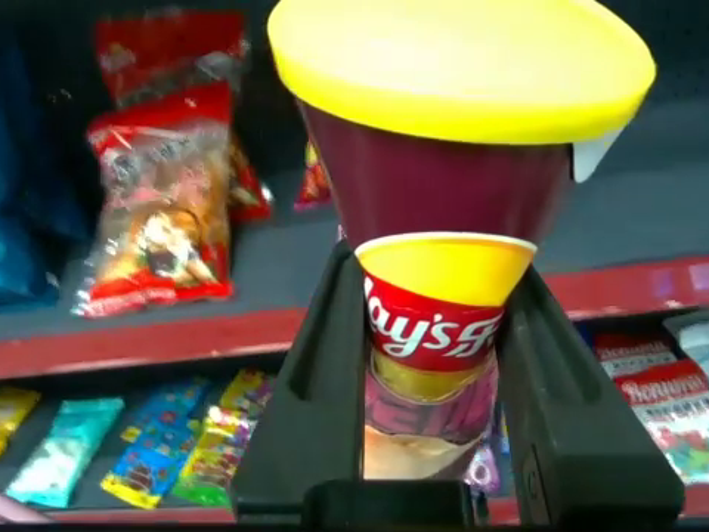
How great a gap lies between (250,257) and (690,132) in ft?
1.71

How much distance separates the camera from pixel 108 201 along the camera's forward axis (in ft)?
1.85

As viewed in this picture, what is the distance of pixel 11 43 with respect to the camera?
25.13 inches

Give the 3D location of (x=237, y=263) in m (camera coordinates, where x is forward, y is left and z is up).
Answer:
(0.539, 0.127, 0.001)

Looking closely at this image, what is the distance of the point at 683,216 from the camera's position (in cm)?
40.5

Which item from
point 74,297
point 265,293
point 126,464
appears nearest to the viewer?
point 265,293

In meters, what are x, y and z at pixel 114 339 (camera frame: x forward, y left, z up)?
(0.512, 0.246, -0.077)

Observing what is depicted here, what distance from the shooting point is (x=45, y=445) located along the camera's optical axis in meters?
0.95

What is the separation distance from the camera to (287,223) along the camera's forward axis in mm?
586

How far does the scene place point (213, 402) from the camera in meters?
0.92

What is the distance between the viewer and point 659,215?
0.41 meters

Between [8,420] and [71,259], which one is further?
[8,420]

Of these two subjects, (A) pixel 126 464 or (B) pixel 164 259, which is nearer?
(B) pixel 164 259

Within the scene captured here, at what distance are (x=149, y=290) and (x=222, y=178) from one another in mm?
146

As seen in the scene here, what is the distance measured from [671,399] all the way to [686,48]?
47.6 centimetres

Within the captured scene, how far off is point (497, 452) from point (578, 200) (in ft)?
1.37

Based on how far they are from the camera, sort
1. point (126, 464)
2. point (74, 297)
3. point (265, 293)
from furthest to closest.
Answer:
point (126, 464) > point (74, 297) > point (265, 293)

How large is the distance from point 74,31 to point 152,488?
689 millimetres

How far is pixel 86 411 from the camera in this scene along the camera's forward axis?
98.9cm

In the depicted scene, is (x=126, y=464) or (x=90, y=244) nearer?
(x=90, y=244)

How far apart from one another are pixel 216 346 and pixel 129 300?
0.12 meters

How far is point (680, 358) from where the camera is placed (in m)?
0.70

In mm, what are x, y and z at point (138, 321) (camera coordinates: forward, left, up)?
(507, 220, -58)
